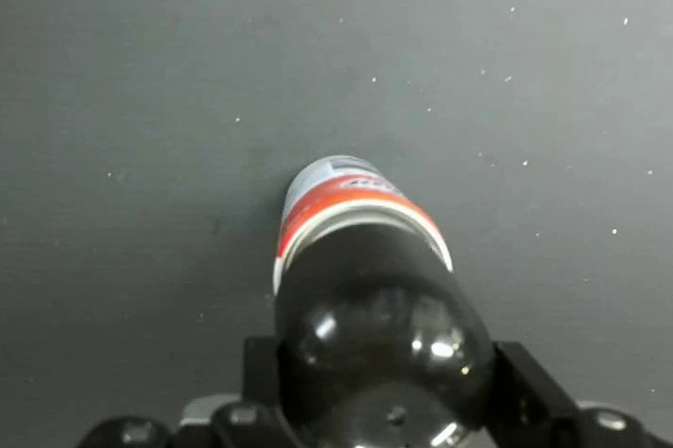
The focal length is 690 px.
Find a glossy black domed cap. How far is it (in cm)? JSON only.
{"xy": [384, 347], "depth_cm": 14.7}
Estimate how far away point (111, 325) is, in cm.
36.2
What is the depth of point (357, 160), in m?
0.33
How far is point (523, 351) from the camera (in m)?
0.16
